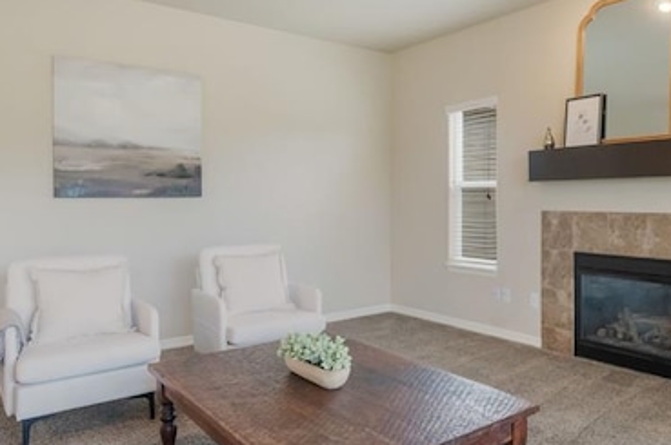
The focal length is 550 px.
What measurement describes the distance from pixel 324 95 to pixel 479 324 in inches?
104

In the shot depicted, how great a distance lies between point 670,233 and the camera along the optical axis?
3.32 m

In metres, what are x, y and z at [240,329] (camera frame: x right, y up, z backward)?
(-0.54, -0.65, -3.54)

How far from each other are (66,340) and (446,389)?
85.8 inches

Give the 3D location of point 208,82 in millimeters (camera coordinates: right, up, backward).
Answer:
(-1042, 1197, -4891)

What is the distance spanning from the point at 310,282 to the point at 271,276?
53.7 inches

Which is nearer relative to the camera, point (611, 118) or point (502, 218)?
point (611, 118)

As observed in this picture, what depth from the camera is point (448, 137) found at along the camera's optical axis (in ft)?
16.8

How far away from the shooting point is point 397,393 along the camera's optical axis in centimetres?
222

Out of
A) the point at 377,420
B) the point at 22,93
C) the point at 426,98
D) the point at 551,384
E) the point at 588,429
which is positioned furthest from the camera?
the point at 426,98

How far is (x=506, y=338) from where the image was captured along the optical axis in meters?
4.54

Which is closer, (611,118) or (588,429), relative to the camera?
(588,429)

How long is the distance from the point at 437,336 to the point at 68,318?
8.97 feet

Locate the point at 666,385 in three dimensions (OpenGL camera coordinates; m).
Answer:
(2.11, -1.06, -3.26)

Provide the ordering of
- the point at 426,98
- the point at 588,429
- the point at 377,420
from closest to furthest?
the point at 377,420, the point at 588,429, the point at 426,98

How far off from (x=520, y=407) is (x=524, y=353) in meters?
2.32

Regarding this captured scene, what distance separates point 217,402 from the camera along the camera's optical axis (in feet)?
7.35

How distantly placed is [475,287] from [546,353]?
3.11 feet

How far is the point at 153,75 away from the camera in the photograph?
4.64m

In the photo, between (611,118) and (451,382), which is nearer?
(451,382)

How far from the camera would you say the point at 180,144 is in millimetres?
4767

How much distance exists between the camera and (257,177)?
5.16 meters

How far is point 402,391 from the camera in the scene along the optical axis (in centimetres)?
224
